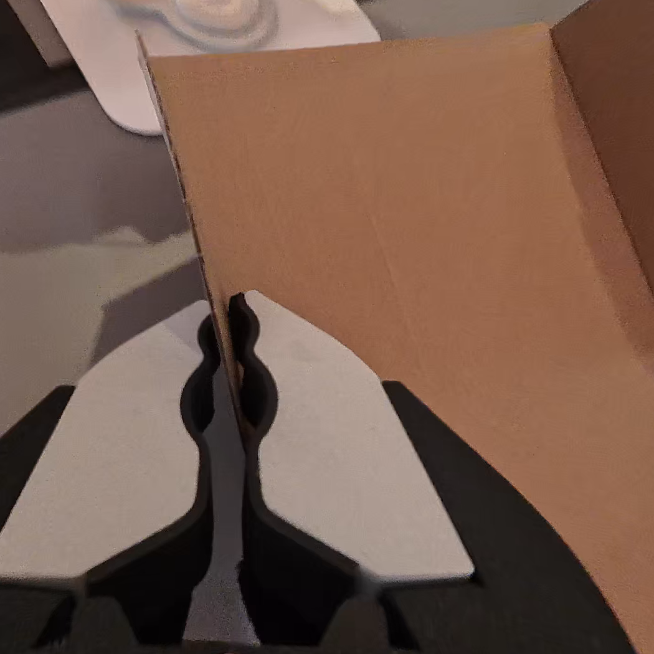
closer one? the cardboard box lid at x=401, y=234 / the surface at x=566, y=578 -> The surface at x=566, y=578, I think.
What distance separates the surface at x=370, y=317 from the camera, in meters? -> Roughly 0.218 meters.
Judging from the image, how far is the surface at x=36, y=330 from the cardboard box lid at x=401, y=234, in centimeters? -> roughly 18.8 centimeters
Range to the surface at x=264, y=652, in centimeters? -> It's 5.1 centimeters away.
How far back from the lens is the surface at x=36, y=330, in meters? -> That's 0.239 meters.
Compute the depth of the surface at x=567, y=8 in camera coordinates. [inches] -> It's about 20.3 inches away.
